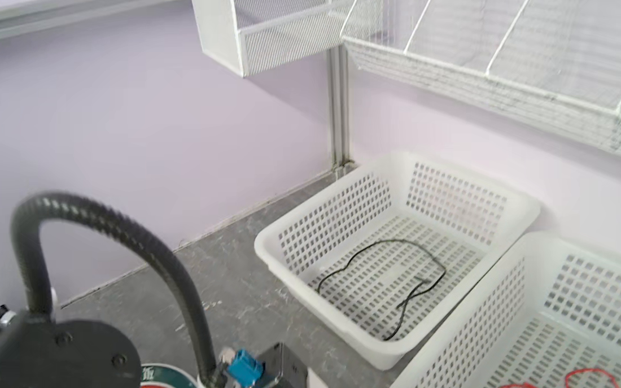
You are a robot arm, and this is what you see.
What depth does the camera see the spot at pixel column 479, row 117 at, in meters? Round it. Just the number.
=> 0.62
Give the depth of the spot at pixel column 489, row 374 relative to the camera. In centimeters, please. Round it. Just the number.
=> 45
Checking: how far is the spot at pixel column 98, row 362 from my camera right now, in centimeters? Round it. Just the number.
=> 17
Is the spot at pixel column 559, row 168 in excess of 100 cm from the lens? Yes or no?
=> no
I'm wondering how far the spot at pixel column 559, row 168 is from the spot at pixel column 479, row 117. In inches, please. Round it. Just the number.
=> 5
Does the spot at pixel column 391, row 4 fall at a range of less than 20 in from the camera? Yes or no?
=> no
